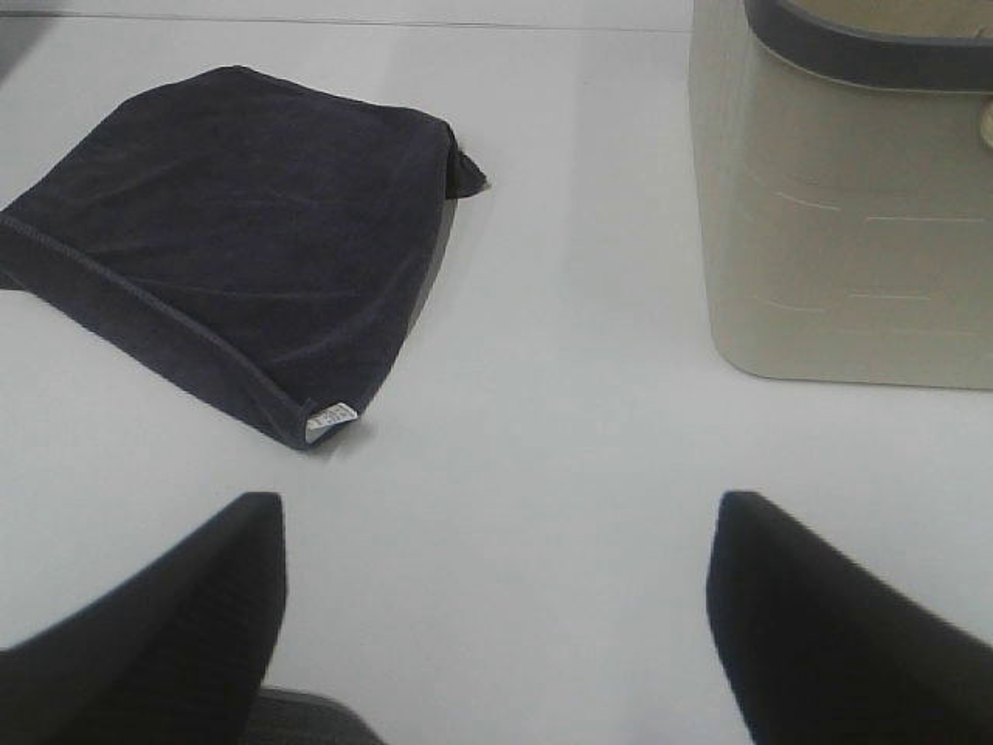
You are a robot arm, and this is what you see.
Prompt: What is the remaining forward travel for the fingers to reach the beige bin located at column 843, row 115 (cm)?
Response: Something like 20.2 centimetres.

Prompt: Estimate how far the beige bin located at column 843, row 115 sits to the left or right of the gripper tips. Give it in cm.
Response: Should be 13.4 centimetres right.

